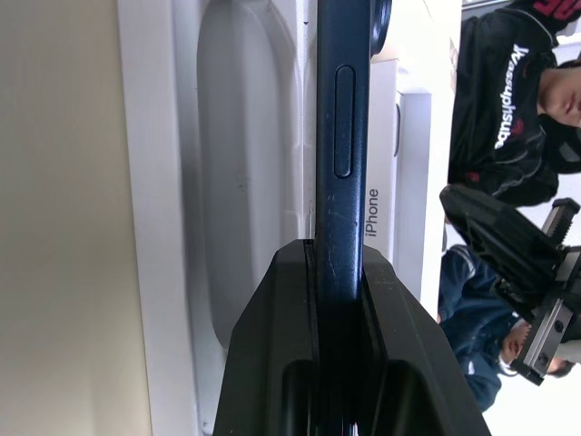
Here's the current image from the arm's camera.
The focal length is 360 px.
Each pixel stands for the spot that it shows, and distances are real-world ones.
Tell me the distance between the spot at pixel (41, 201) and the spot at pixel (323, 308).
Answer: Roughly 70mm in a straight line.
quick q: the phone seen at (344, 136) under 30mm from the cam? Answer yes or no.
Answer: no
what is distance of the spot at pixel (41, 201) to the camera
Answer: It's about 84mm away.
